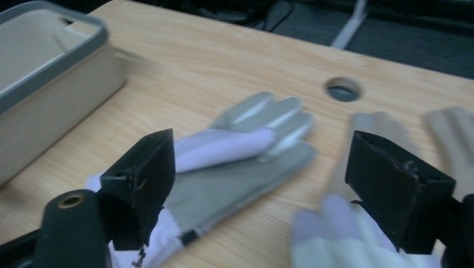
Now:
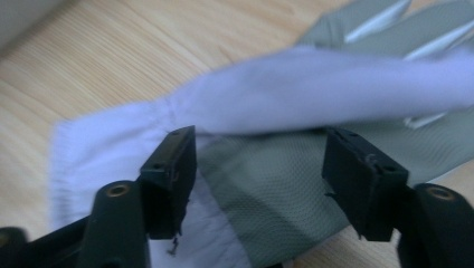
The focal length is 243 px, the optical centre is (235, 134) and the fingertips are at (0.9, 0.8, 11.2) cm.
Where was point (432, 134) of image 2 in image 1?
[270, 164]
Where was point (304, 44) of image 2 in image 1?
[211, 127]
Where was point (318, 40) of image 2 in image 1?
[218, 125]
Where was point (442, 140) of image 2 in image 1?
[273, 166]
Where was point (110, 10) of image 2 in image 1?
[113, 116]
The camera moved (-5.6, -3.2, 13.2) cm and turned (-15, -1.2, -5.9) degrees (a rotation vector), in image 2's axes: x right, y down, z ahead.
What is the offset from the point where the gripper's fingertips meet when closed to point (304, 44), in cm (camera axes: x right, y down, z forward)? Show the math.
Match in image 1: (211, 127)
Lens distortion: small
Corrected for the turn = (211, 127) rotated by (15, 1.2, 5.9) degrees = (219, 59)
Disparity in x = 219 − 304 = -85 px
Pixels from centre = 219 − 235 = -16 px
Depth = (focal length × move right − pixels from centre × move ahead) / disparity = (243 × (-5.6) − (-16) × 13.2) / (-85) = (-1360.8 − (-211.2)) / (-85) = -1149.6 / (-85) = 13.5 cm
Right of the camera = (x − centre x) × depth / focal length = (304 − 235) × 13.5 / 243 = 3.8 cm
Down from the camera = (y − centre y) × depth / focal length = (44 − 134) × 13.5 / 243 = -5.0 cm
Offset = (right, down, depth) − fingertips = (3.8, -5.0, 13.5) − (0.9, 0.8, 11.2) = (2.9, -5.8, 2.3) cm
Between the fingers? no
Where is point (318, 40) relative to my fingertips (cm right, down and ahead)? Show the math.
Match in image 1: (218, 125)
Lens distortion: small
Corrected for the turn = (218, 125) rotated by (15, 1.2, 5.9) degrees = (227, 58)
Disparity in x = 227 − 318 = -91 px
Pixels from centre = 227 − 235 = -8 px
Depth = (focal length × move right − pixels from centre × move ahead) / disparity = (243 × (-5.6) − (-8) × 13.2) / (-91) = (-1360.8 − (-105.6)) / (-91) = -1255.2 / (-91) = 13.8 cm
Right of the camera = (x − centre x) × depth / focal length = (318 − 235) × 13.8 / 243 = 4.7 cm
Down from the camera = (y − centre y) × depth / focal length = (40 − 134) × 13.8 / 243 = -5.3 cm
Offset = (right, down, depth) − fingertips = (4.7, -5.3, 13.8) − (0.9, 0.8, 11.2) = (3.8, -6.1, 2.6) cm
Between the fingers? no
